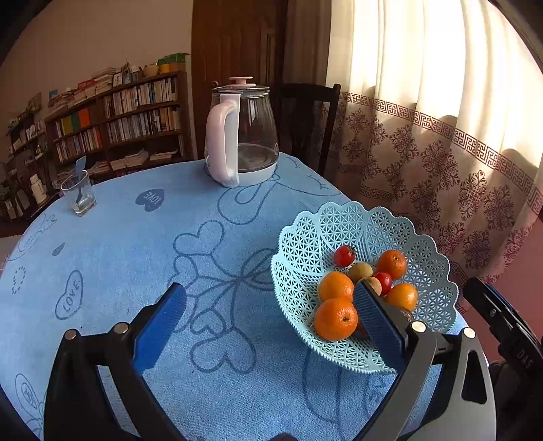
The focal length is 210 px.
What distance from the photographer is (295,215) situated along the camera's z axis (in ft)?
1.06

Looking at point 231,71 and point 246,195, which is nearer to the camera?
point 246,195

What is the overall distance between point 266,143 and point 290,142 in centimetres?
105.1

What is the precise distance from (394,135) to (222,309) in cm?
87.1

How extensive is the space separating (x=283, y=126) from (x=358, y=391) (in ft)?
4.82

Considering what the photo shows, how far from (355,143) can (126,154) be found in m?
1.93

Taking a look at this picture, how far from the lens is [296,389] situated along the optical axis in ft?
0.46

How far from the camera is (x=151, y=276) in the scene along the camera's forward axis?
0.22m

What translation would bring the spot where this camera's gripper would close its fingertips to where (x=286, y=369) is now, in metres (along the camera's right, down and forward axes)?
(0.016, 0.097, 0.024)

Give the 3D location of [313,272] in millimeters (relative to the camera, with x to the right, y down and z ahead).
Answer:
(52, 58, 240)

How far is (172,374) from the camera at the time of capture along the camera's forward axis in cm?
14.1

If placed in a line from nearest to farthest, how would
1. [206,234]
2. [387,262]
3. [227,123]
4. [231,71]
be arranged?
1. [387,262]
2. [206,234]
3. [227,123]
4. [231,71]

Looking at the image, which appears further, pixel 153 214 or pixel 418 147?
pixel 418 147

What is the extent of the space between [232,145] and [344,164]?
898 mm

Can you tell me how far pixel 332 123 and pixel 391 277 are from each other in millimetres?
1021

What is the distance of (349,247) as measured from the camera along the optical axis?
24.4 centimetres

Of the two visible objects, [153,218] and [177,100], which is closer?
[153,218]

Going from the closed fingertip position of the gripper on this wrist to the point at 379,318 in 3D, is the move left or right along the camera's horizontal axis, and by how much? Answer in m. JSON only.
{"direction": "right", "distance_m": 0.050}

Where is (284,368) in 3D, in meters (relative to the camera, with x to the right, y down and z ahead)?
(0.014, 0.131, 0.156)

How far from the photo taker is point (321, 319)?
160 mm

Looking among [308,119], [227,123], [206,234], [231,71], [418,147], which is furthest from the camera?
[231,71]

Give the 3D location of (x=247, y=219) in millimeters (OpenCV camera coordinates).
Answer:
(-33, -6, 313)

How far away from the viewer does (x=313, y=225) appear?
0.836 feet

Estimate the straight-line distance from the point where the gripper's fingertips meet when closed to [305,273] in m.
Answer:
0.11

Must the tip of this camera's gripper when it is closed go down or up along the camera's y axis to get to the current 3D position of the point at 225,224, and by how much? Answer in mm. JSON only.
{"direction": "up", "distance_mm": 33}

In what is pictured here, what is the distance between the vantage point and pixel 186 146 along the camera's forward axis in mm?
1691

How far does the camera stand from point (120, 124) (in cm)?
136.8
